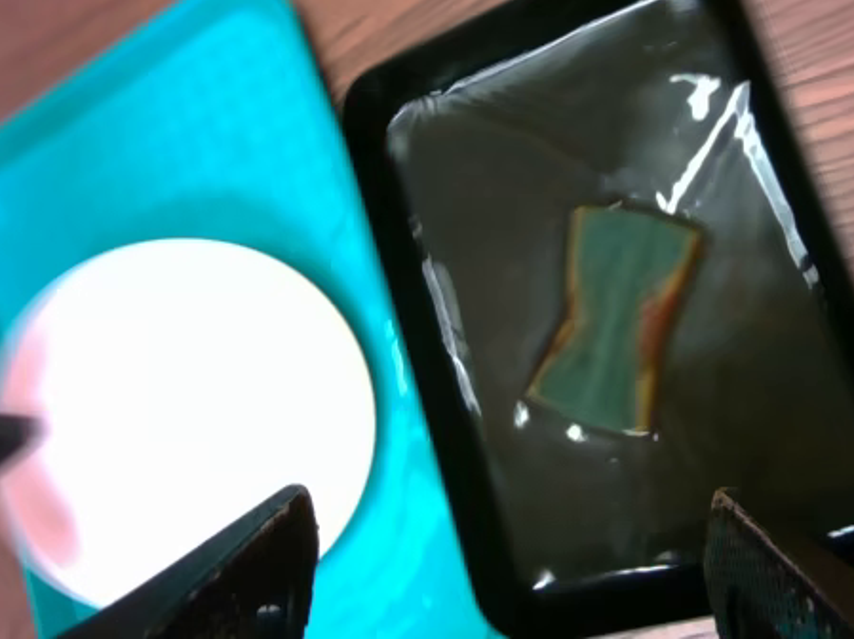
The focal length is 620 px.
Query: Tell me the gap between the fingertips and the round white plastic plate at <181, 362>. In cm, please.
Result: 32.3 cm
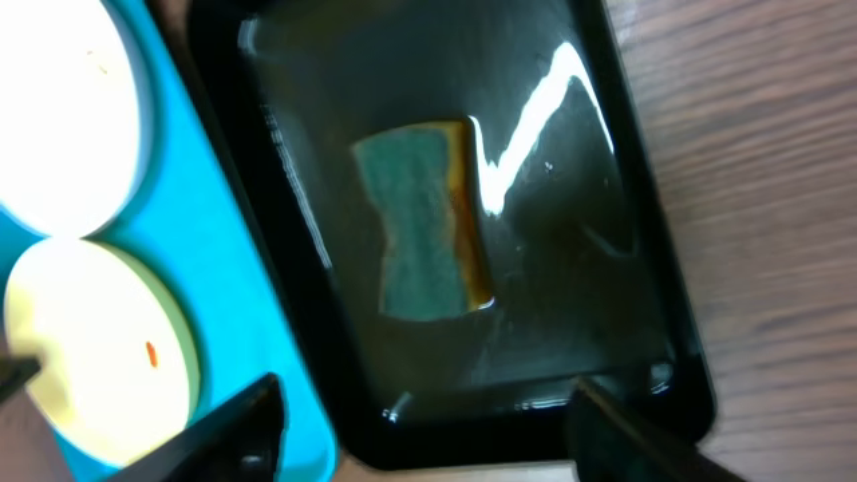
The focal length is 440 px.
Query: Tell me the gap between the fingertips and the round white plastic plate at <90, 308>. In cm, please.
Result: 36.6 cm
